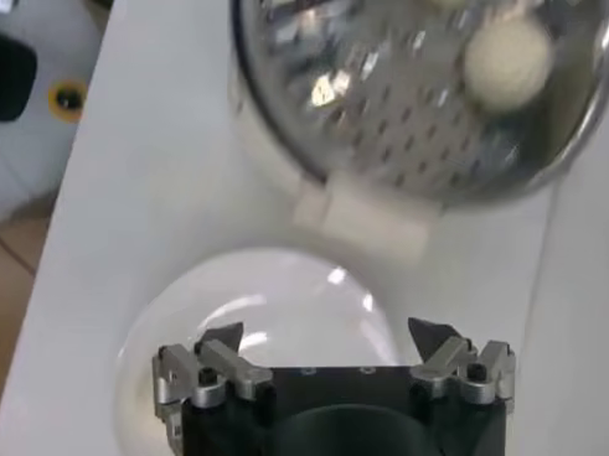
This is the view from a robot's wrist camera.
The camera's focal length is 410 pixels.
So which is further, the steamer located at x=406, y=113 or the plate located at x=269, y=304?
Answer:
plate
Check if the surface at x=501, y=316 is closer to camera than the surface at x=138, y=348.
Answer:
no
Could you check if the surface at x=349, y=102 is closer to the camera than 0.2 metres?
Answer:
no
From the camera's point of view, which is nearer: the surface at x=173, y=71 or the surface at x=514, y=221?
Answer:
surface at x=173, y=71
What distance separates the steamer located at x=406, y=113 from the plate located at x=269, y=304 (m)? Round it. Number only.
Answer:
0.24
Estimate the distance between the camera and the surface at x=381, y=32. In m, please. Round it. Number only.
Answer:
0.34
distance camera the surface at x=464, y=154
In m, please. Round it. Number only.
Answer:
0.36
